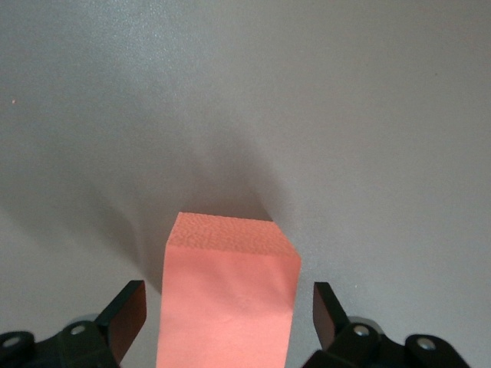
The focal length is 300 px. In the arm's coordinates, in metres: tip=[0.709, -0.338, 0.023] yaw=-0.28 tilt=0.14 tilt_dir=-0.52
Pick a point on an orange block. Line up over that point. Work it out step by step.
Orange block: pixel (229, 299)
Going straight down, the gripper lands at: (229, 299)
Error right in the image ≈ -0.001 m
Error up in the image ≈ 0.017 m
Image right, in the arm's axes = (cos(yaw), sin(yaw)) = (cos(-0.28), sin(-0.28)) = (0.961, -0.276)
Image up, in the arm's axes = (-sin(yaw), cos(yaw)) = (0.276, 0.961)
Move = error right · image right + error up · image up = -0.001 · (0.961, -0.276) + 0.017 · (0.276, 0.961) = (0.004, 0.017) m
Goal = tip + move = (0.709, -0.338) + (0.004, 0.017) = (0.713, -0.321) m
Length of the move = √(0.004² + 0.017²) = 0.017 m
Lined up already (within 0.02 m)? 0.017 < 0.02, so yes
